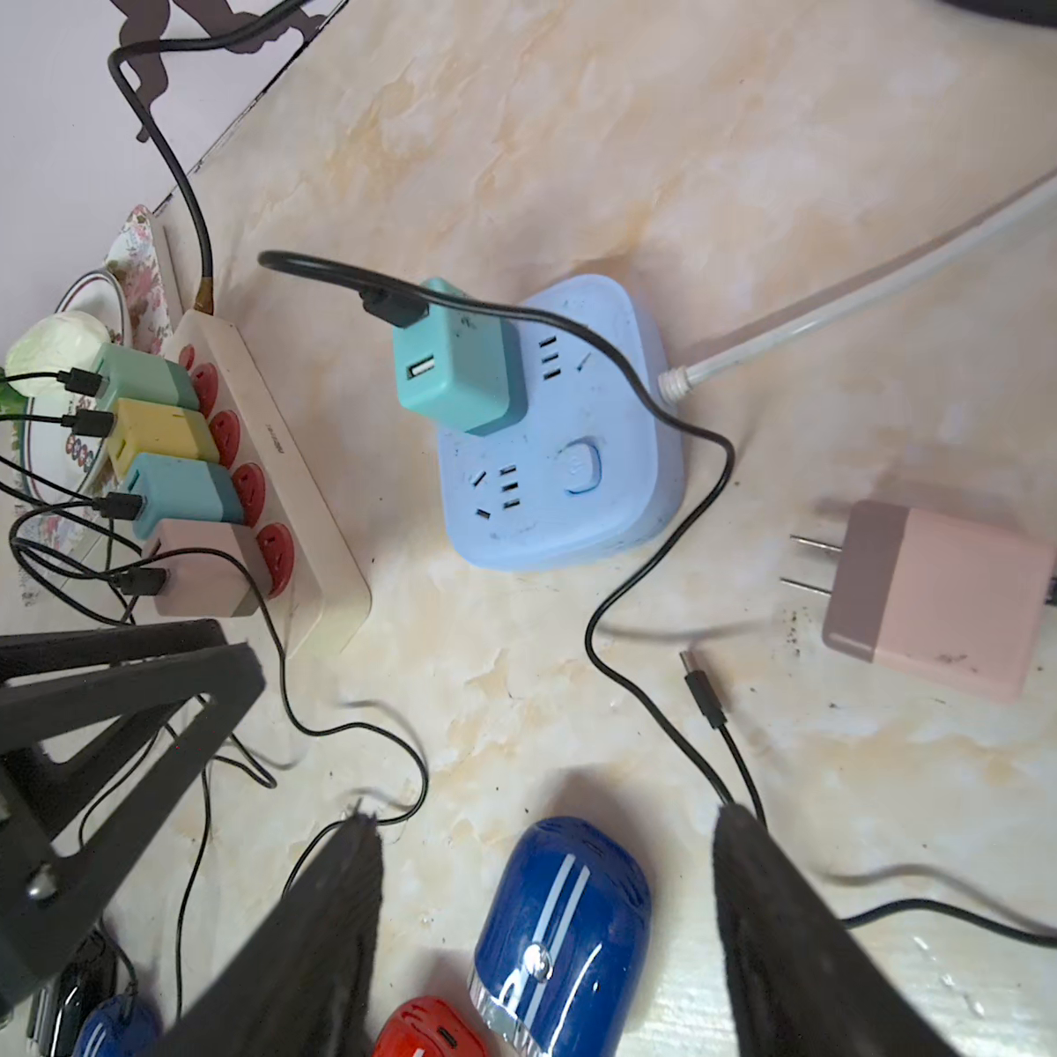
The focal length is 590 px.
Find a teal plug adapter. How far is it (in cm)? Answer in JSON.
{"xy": [453, 350], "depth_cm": 19.8}
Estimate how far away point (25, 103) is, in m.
0.47
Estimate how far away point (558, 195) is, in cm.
27.9
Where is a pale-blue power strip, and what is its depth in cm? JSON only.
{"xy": [564, 490], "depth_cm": 21.6}
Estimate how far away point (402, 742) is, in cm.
28.1
